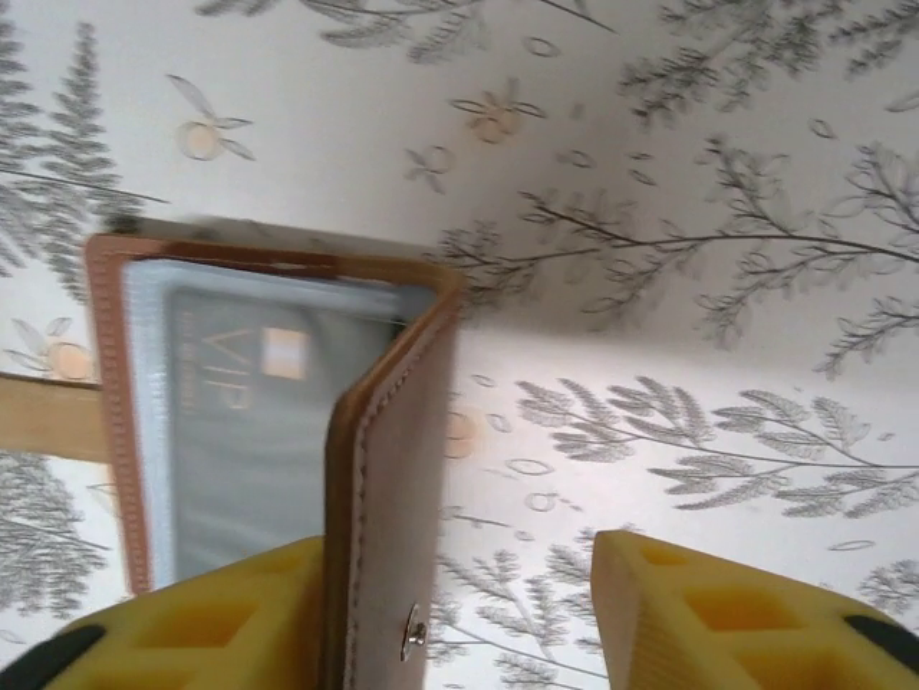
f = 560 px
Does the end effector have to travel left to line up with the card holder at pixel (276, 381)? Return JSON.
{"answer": true}
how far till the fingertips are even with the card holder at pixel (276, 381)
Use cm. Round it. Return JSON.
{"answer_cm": 4}
